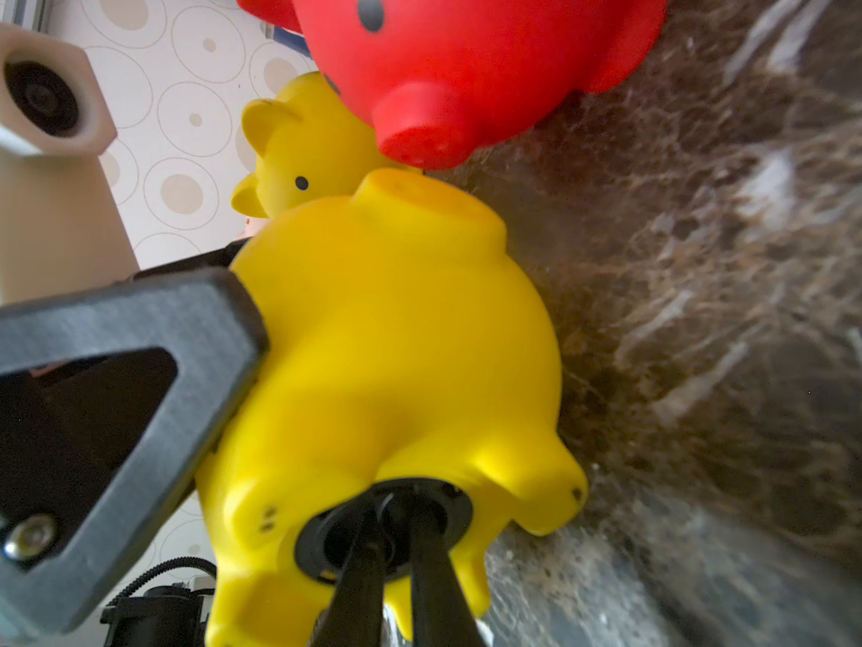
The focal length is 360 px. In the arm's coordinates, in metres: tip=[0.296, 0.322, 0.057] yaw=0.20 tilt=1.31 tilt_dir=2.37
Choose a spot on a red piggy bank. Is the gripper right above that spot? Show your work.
Red piggy bank: at (452, 73)
Spot straight below the gripper: (400, 528)
Error right in the picture ~ 0.051 m
Error up in the picture ~ 0.098 m
Picture right, in the arm's axes = (cos(yaw), sin(yaw)) = (cos(0.20), sin(0.20)) = (0.980, 0.199)
Picture up, in the arm's axes = (-sin(yaw), cos(yaw)) = (-0.199, 0.980)
Move = error right * picture right + error up * picture up = 0.051 * (0.980, 0.199) + 0.098 * (-0.199, 0.980) = (0.030, 0.106) m
Target = tip + move = (0.296, 0.322) + (0.030, 0.106) = (0.326, 0.428) m
Length of the move = sqrt(0.030**2 + 0.106**2) = 0.110 m
Lined up (within 0.02 m)? 0.110 >= 0.02, so no
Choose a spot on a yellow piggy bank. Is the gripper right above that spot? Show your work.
Yellow piggy bank: at (409, 383)
Spot straight below the gripper: (400, 528)
Error right in the picture ~ 0.034 m
Error up in the picture ~ 0.026 m
Picture right, in the arm's axes = (cos(yaw), sin(yaw)) = (cos(0.20), sin(0.20)) = (0.980, 0.199)
Picture up, in the arm's axes = (-sin(yaw), cos(yaw)) = (-0.199, 0.980)
Move = error right * picture right + error up * picture up = 0.034 * (0.980, 0.199) + 0.026 * (-0.199, 0.980) = (0.028, 0.032) m
Target = tip + move = (0.296, 0.322) + (0.028, 0.032) = (0.324, 0.354) m
Length of the move = sqrt(0.028**2 + 0.032**2) = 0.043 m
Lined up (within 0.02 m)? 0.043 >= 0.02, so no
